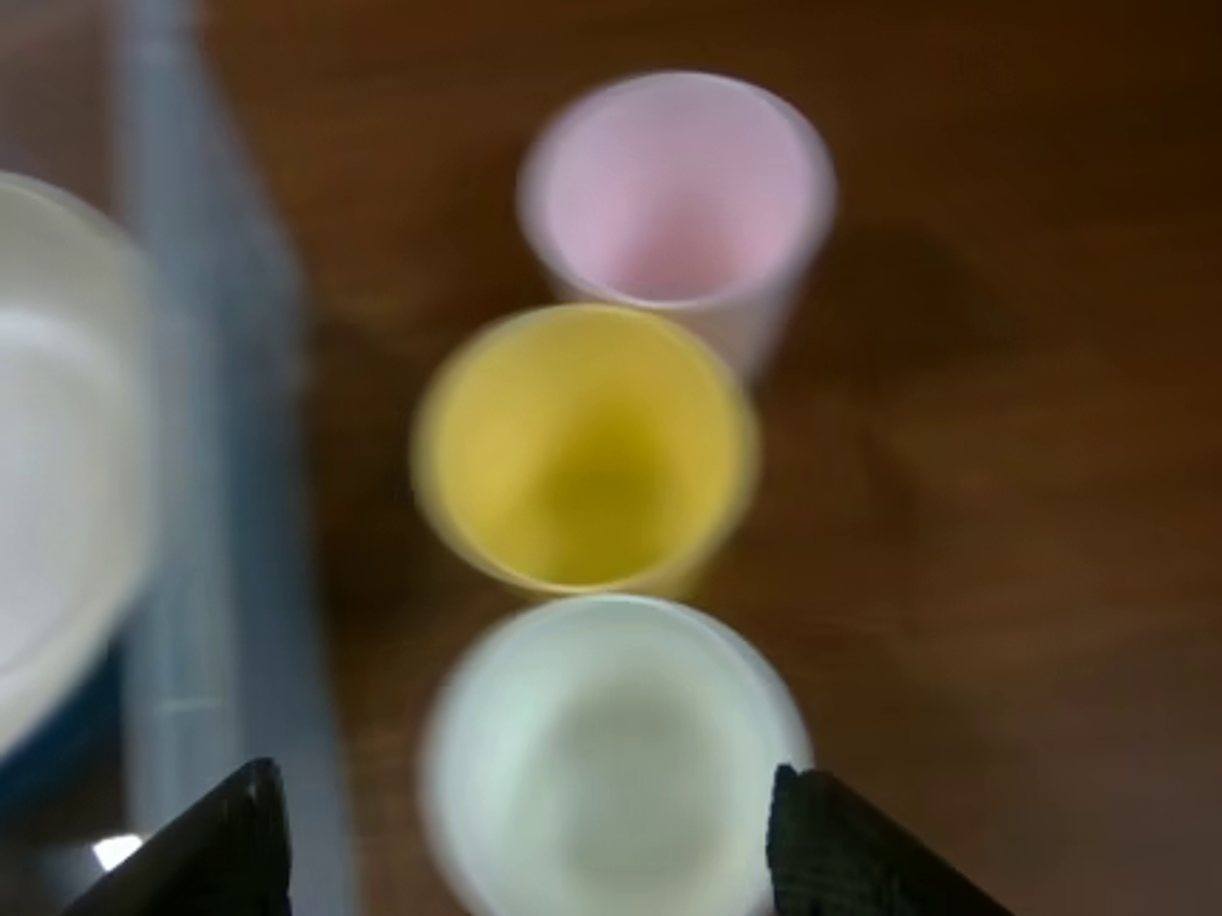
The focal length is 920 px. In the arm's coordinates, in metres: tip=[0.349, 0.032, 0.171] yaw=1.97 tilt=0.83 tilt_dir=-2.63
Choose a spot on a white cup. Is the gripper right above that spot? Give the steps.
White cup: pixel (613, 727)
Where the gripper would land: (631, 837)
Error right in the picture ~ -0.004 m
Error up in the picture ~ 0.029 m
Picture right, in the arm's axes = (cos(yaw), sin(yaw)) = (cos(1.97), sin(1.97)) = (-0.389, 0.921)
Picture up, in the arm's axes = (-sin(yaw), cos(yaw)) = (-0.921, -0.389)
Move = error right * picture right + error up * picture up = -0.004 * (-0.389, 0.921) + 0.029 * (-0.921, -0.389) = (-0.025, -0.015) m
Goal = tip + move = (0.349, 0.032) + (-0.025, -0.015) = (0.324, 0.017) m
Distance to move = sqrt((-0.025)**2 + (-0.015)**2) = 0.029 m
Lined up (within 0.02 m)? 0.029 >= 0.02, so no
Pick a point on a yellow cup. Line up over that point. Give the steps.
Yellow cup: pixel (582, 446)
Where the gripper would land: (631, 837)
Error right in the picture ~ -0.012 m
Error up in the picture ~ 0.114 m
Picture right, in the arm's axes = (cos(yaw), sin(yaw)) = (cos(1.97), sin(1.97)) = (-0.389, 0.921)
Picture up, in the arm's axes = (-sin(yaw), cos(yaw)) = (-0.921, -0.389)
Move = error right * picture right + error up * picture up = -0.012 * (-0.389, 0.921) + 0.114 * (-0.921, -0.389) = (-0.100, -0.055) m
Goal = tip + move = (0.349, 0.032) + (-0.100, -0.055) = (0.249, -0.023) m
Distance to move = sqrt((-0.100)**2 + (-0.055)**2) = 0.114 m
Lined up before moving (within 0.02 m)? 0.114 >= 0.02, so no
